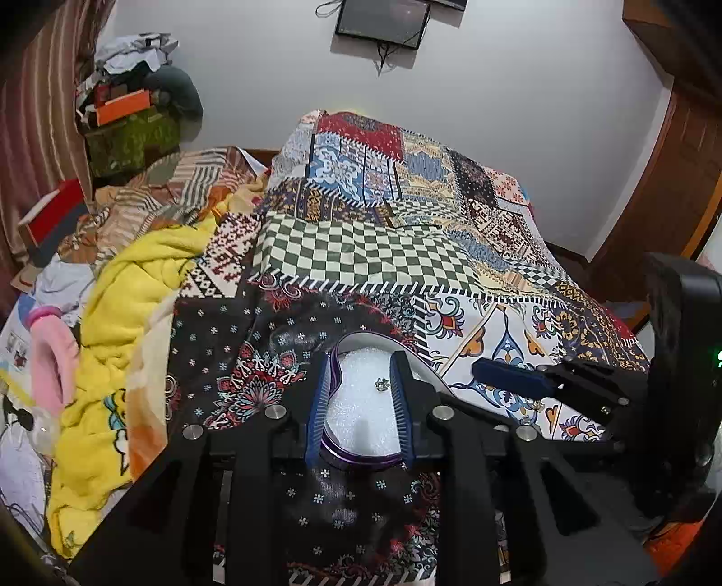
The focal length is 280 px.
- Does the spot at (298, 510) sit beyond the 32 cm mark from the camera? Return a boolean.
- false
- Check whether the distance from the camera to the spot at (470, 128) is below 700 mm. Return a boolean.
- false
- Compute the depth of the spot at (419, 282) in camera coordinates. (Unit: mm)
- 280 mm
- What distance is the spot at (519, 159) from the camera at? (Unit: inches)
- 53.1 in
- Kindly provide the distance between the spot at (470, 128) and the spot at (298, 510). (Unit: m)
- 1.651 m
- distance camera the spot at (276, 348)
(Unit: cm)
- 21.6 cm
